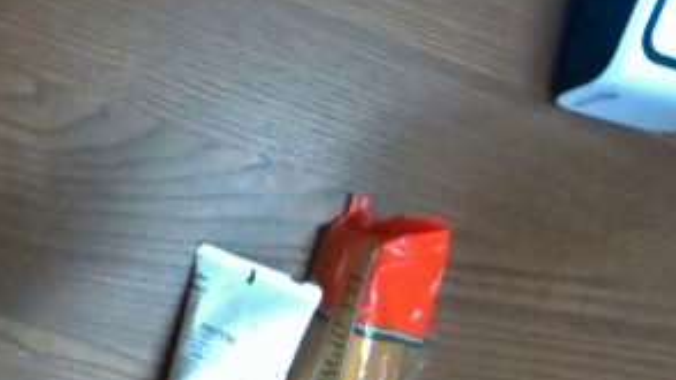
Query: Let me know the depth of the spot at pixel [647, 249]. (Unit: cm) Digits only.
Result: 50.5
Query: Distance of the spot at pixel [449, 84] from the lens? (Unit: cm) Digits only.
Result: 45.4
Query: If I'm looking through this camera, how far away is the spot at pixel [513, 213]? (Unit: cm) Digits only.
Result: 47.1
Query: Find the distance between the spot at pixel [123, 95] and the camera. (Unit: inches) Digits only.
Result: 15.2
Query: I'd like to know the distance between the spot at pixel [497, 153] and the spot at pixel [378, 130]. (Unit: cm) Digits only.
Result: 7.9
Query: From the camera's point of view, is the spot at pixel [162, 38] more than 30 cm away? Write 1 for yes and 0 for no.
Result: 1
